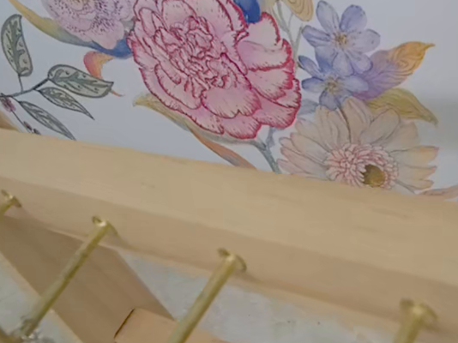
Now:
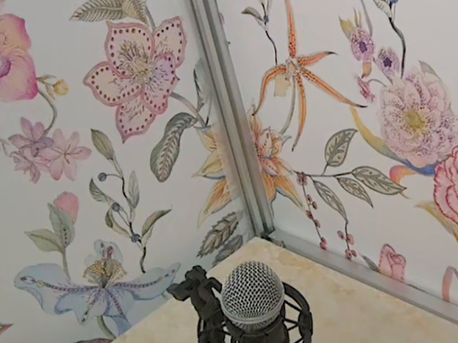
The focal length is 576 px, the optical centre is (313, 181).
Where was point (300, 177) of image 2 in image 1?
[4, 100]
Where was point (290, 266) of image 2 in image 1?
hidden
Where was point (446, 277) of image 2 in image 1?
hidden
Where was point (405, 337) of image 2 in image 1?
[161, 287]
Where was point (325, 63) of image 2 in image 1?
out of view
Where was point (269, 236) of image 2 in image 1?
hidden
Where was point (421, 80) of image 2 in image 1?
out of view
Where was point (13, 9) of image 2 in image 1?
out of view
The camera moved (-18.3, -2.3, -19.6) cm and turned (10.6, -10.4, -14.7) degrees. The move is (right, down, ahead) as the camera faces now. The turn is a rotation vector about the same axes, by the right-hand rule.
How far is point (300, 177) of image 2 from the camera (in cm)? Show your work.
Same point in image 1: (4, 100)
Lens distortion: small, but non-square pixels can throw off triangulation
Depth by eye ≈ 87.8 cm
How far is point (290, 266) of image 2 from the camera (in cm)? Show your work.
Same point in image 1: hidden, so can't triangulate
Depth by eye ≈ 87.1 cm
